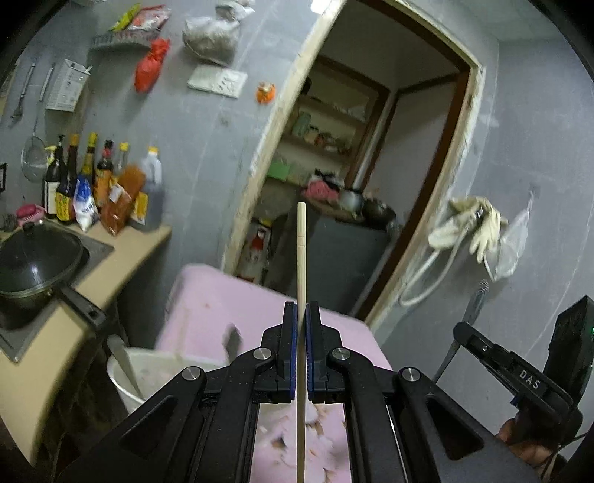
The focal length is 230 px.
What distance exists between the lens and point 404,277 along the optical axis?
92.1 centimetres

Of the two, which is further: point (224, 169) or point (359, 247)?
point (359, 247)

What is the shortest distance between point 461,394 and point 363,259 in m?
0.927

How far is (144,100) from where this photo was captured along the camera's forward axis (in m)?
0.485

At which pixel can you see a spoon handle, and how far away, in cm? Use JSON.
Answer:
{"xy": [123, 360], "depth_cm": 15.3}

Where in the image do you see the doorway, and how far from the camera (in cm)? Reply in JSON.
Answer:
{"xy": [375, 156], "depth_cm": 174.8}

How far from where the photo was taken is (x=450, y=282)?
791mm

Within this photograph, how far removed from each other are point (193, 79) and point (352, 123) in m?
1.701

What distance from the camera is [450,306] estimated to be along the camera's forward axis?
0.752 m

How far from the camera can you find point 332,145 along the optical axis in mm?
1882

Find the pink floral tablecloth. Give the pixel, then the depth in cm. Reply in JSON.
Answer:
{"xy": [222, 297], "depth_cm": 47.0}

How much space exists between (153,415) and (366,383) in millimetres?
68

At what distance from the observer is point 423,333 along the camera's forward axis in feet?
2.782

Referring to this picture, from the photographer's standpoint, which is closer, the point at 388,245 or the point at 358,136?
the point at 388,245

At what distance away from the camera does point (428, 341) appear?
2.615 feet

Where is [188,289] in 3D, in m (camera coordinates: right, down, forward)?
(-0.240, 0.084, 0.453)

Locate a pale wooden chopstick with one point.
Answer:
(302, 260)

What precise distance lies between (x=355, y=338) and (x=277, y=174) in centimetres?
154.0

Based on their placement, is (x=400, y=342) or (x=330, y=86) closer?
(x=400, y=342)

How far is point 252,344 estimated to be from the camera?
39.3 centimetres

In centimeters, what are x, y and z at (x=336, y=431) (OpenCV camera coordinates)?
(6.0, 28.8, 27.7)
